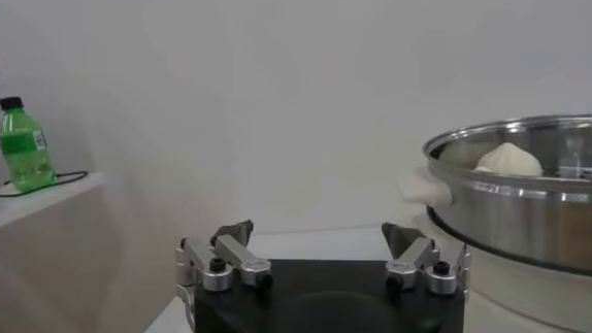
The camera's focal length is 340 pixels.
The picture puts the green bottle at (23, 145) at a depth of 592 millimeters.
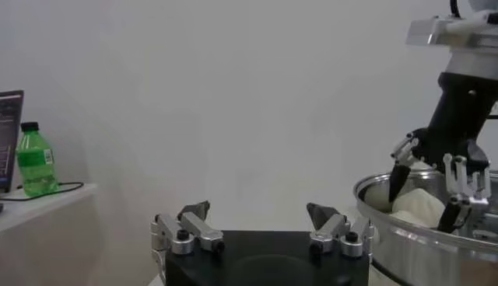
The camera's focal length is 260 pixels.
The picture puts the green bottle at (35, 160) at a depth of 571 millimeters.
